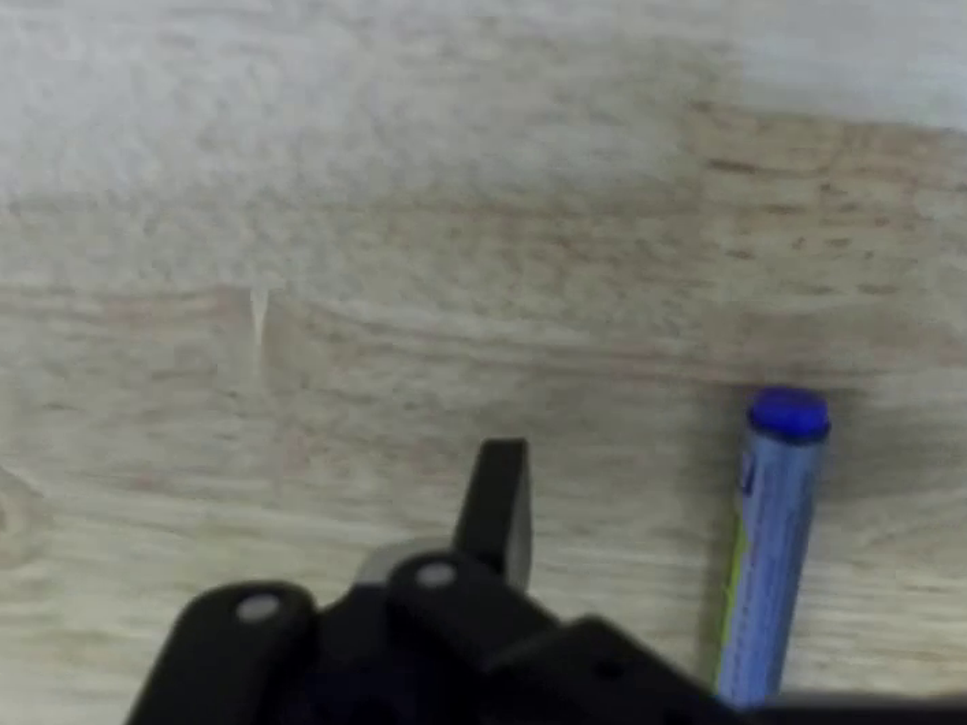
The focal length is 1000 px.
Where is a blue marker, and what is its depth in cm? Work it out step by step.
Position in the image: (791, 415)
Opposite edges: (736, 543), (805, 552)
Span in the image = √((805 - 736)² + (552 - 543)²) = 70 px
Actual span ≈ 1.7 cm
Distance = focal length · actual span / span in the image = 1000 · 1.7 / 70 = 24.3 cm
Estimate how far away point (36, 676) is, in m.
0.265
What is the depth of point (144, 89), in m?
0.213
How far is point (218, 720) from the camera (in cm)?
9.1
